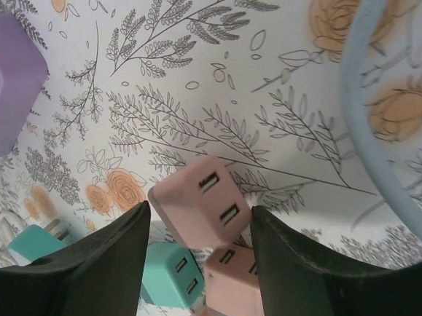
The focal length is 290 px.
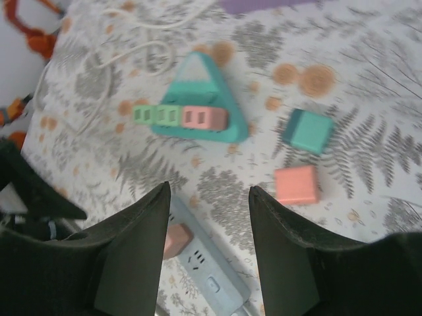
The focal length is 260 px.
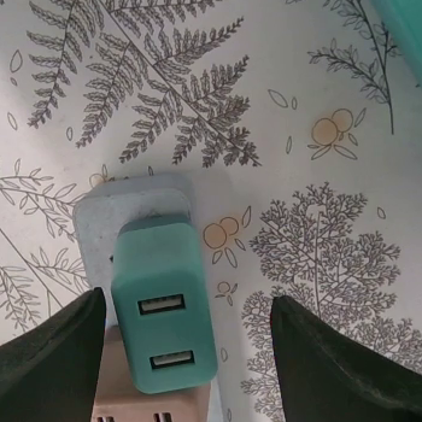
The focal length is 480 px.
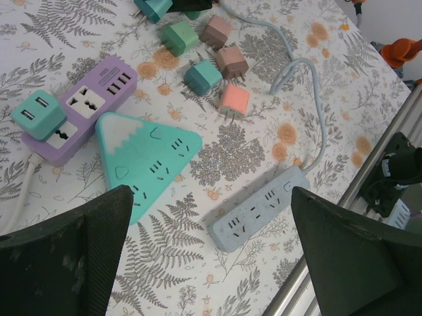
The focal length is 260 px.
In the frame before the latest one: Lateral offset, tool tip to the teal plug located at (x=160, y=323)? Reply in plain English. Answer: Roughly 0.7 centimetres to the left for the teal plug located at (x=160, y=323).
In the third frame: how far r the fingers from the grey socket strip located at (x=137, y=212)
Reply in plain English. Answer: Roughly 4.0 centimetres.
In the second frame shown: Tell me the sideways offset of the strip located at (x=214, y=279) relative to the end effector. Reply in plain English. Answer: Looks like 0.4 centimetres to the right.
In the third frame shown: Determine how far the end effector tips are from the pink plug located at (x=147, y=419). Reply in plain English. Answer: approx 3.8 centimetres
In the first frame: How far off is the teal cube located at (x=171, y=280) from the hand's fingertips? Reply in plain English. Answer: Approximately 6.5 centimetres.
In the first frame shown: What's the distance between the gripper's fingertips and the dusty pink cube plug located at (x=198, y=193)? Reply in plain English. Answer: approx 2.2 centimetres
